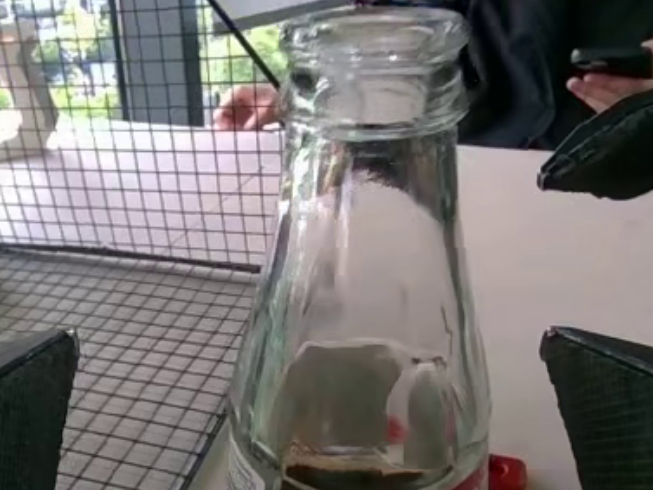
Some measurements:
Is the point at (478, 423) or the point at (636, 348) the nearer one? the point at (636, 348)
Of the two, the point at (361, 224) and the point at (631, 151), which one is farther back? the point at (631, 151)
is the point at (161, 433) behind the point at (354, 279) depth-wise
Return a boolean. true
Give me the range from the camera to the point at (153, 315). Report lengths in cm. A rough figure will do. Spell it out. thirty-six centimetres
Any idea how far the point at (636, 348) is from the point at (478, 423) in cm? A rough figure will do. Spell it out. four centimetres
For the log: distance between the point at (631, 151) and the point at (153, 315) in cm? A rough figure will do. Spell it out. twenty-four centimetres
